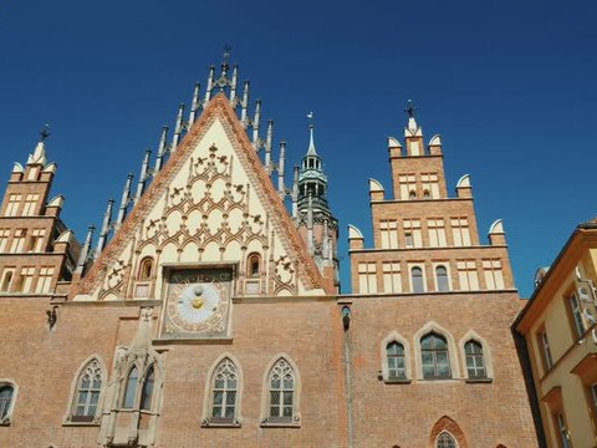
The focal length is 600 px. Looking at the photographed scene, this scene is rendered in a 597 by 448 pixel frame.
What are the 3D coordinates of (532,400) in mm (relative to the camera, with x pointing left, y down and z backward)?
(-6935, 5211, -17852)

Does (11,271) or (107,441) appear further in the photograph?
(11,271)

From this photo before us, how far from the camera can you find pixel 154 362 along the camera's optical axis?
62.5 ft

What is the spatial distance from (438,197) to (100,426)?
539 inches

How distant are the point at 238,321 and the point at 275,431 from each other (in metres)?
3.83

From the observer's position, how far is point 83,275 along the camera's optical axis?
71.8ft

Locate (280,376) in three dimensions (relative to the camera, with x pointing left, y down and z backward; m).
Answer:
(0.58, 4.85, -18.99)

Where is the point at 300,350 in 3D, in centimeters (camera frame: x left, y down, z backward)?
(-6, 407, -1926)

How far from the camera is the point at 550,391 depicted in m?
16.6

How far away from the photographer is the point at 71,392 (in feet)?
62.9

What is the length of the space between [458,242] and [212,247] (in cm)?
870

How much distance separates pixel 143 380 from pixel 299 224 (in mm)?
7783

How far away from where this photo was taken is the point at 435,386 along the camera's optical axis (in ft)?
59.9

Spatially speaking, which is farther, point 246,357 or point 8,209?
point 8,209

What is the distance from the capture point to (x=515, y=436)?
17288 millimetres

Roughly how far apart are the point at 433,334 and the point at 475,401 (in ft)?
7.96

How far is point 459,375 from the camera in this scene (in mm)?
18447

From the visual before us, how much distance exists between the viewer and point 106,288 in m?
21.3

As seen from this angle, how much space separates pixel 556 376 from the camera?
16.4m

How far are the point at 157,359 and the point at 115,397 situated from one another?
1.76 metres
